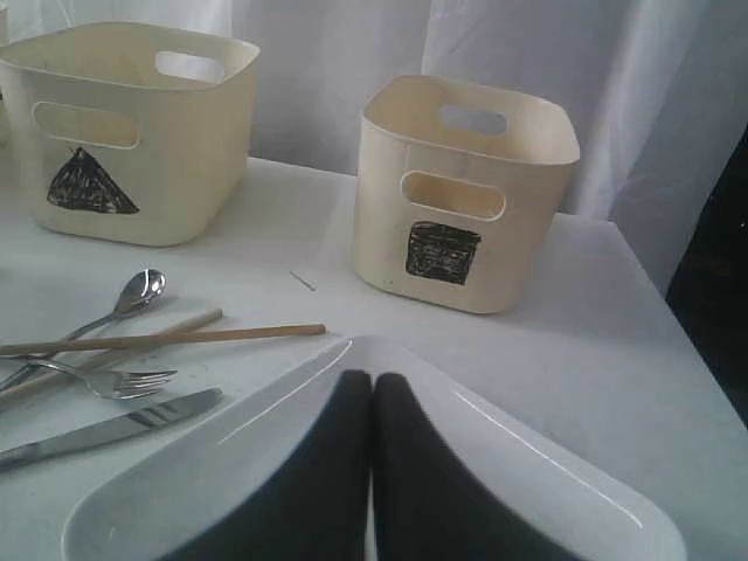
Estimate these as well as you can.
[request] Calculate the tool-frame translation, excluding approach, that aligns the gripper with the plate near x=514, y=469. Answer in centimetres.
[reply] Right: 8.6 centimetres, then down: 16.4 centimetres.
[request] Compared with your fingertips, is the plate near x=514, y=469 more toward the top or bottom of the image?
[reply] Bottom.
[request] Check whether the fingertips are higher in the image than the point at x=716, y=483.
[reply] Yes.
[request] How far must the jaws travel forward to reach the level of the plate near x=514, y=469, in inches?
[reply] 6.8 inches.
